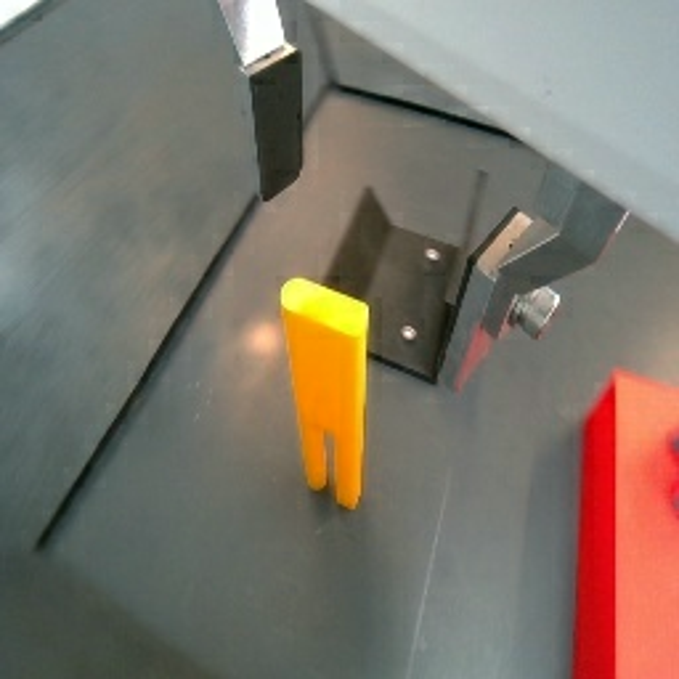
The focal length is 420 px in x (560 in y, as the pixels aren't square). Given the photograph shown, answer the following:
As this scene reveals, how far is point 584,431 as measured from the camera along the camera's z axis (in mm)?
311

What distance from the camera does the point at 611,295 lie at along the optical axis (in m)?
0.375

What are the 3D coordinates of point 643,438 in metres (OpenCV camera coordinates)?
(0.194, 0.045, 0.257)

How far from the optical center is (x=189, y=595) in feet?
0.889

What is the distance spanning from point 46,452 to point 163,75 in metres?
0.275

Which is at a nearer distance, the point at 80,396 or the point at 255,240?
the point at 80,396

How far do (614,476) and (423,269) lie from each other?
0.198 metres

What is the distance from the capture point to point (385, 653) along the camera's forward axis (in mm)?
252

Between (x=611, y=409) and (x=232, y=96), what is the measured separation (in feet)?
1.351

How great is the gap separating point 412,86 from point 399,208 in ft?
0.514

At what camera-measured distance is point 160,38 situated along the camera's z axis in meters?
0.401

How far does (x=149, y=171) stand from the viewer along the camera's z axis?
37.3 centimetres

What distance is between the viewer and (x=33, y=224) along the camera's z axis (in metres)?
0.309

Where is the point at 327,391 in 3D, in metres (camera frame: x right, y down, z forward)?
(-0.002, 0.019, 0.211)

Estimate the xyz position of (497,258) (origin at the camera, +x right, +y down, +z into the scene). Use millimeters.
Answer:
(39, -15, 98)

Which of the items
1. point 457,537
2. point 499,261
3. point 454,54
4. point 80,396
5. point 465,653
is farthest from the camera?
point 80,396

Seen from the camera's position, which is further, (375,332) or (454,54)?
(375,332)

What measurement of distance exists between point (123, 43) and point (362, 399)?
0.348m

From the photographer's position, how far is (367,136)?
1.639ft

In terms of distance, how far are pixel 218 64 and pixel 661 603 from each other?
0.491 metres

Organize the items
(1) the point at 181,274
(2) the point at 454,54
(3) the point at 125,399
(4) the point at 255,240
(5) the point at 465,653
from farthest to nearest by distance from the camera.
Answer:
(4) the point at 255,240 > (1) the point at 181,274 > (3) the point at 125,399 > (5) the point at 465,653 > (2) the point at 454,54

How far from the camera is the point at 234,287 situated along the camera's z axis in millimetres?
395

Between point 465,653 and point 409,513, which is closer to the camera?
point 465,653
